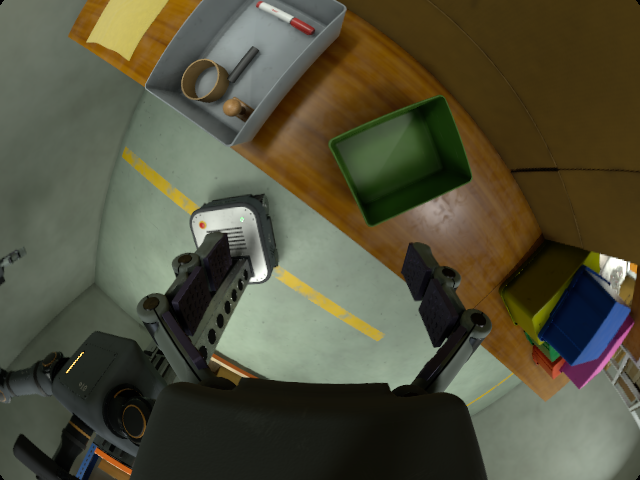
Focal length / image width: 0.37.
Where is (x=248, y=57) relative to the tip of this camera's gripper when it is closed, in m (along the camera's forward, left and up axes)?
(0.196, 0.130, 0.342)

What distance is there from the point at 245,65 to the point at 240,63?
0.011 meters

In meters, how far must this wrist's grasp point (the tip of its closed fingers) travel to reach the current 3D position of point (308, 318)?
1.629

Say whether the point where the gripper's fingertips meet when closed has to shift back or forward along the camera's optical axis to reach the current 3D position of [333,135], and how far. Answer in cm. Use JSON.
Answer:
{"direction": "forward", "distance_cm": 27.3}

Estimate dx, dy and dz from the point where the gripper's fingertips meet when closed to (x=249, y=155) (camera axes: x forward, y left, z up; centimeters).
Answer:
(29.2, 13.6, 17.2)

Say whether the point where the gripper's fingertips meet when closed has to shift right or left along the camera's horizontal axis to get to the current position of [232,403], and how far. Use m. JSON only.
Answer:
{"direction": "left", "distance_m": 0.017}

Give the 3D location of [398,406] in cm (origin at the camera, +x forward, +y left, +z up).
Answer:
(4.2, -1.7, -3.6)

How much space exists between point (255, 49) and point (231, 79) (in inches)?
2.86

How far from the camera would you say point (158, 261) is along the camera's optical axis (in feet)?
5.055

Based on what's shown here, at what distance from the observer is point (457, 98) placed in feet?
1.170

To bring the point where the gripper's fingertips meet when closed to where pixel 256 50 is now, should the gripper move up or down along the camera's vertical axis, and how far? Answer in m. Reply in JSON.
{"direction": "up", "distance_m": 0.355}

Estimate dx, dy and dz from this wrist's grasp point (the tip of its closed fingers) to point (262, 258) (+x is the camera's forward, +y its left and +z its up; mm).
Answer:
(1064, 294, -88)

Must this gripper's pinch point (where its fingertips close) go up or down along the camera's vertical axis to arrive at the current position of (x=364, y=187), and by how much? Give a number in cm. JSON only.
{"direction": "up", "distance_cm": 10.8}

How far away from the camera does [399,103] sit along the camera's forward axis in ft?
1.251

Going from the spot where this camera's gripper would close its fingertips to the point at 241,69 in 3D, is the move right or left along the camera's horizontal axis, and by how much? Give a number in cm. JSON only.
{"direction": "left", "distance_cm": 14.4}

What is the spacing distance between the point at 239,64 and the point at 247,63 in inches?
0.59

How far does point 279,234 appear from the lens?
4.649ft

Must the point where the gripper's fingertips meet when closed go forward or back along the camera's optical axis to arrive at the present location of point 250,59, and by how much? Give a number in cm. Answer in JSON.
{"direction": "forward", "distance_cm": 20.1}

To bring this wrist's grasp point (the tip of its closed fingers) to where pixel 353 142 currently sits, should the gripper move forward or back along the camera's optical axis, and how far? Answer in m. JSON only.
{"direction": "forward", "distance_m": 0.274}

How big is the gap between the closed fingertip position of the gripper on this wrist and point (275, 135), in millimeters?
353
